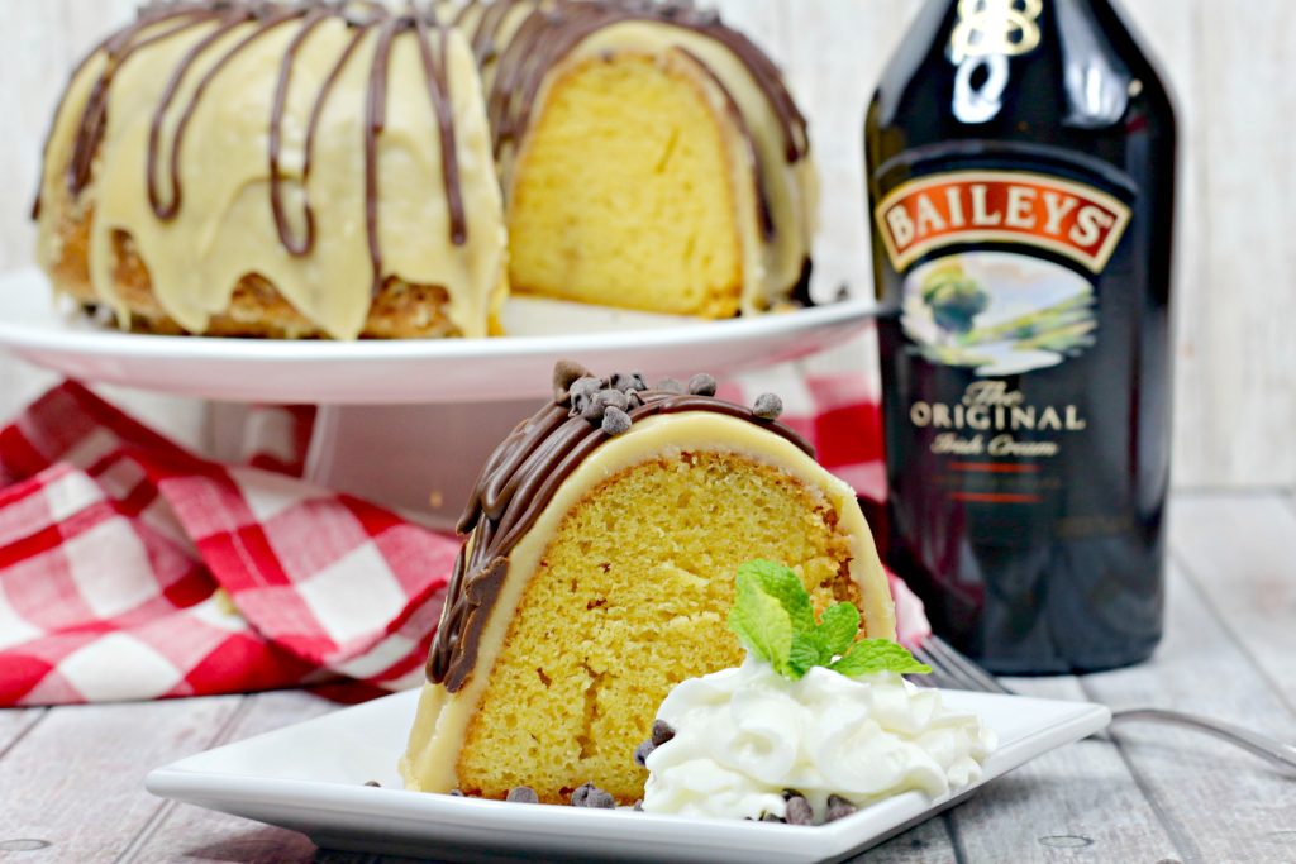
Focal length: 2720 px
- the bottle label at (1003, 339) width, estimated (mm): 64
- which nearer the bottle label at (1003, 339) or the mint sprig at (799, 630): mint sprig
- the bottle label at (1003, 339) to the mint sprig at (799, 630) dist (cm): 17.5
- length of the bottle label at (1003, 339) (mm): 101
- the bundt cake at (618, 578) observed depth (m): 0.606
